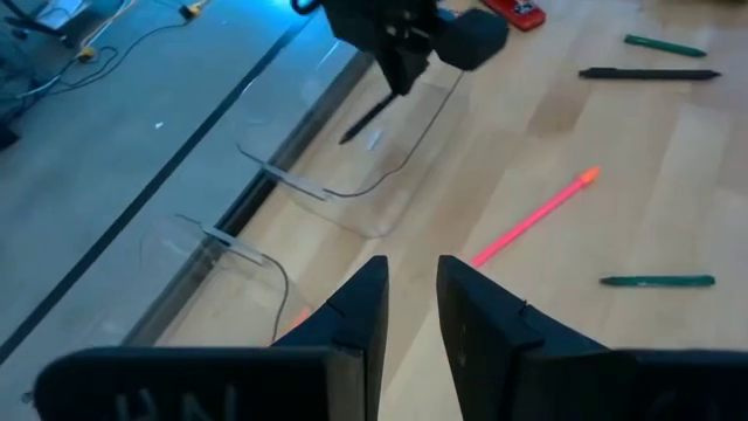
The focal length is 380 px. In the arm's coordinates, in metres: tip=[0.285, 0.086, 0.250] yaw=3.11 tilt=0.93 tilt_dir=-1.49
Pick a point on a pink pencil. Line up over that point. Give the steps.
Pink pencil: pixel (586, 179)
Spot straight below the gripper: (437, 400)
Error right in the picture ~ 0.175 m
Error up in the picture ~ 0.204 m
Picture right, in the arm's axes = (cos(yaw), sin(yaw)) = (cos(3.11), sin(3.11)) = (-1.000, 0.032)
Picture up, in the arm's axes = (-sin(yaw), cos(yaw)) = (-0.032, -1.000)
Move = error right * picture right + error up * picture up = 0.175 * (-1.000, 0.032) + 0.204 * (-0.032, -1.000) = (-0.182, -0.198) m
Goal = tip + move = (0.285, 0.086) + (-0.182, -0.198) = (0.103, -0.112) m
Distance to move = sqrt((-0.182)**2 + (-0.198)**2) = 0.269 m
Lined up before moving (within 0.02 m)? 0.269 >= 0.02, so no
